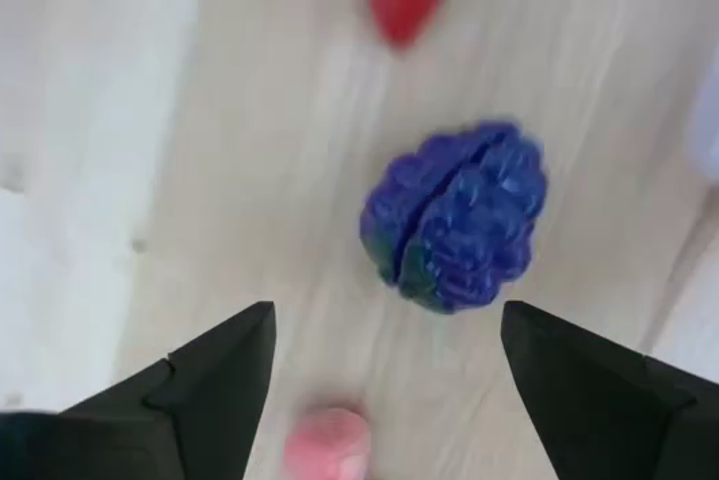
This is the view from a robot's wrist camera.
sideways + vertical offset from gripper axis to the dark purple bumpy fruit -> 0.018 metres to the right / 0.023 metres up
How far forward until the jaws are level with the dark purple bumpy fruit? -> 0.015 metres
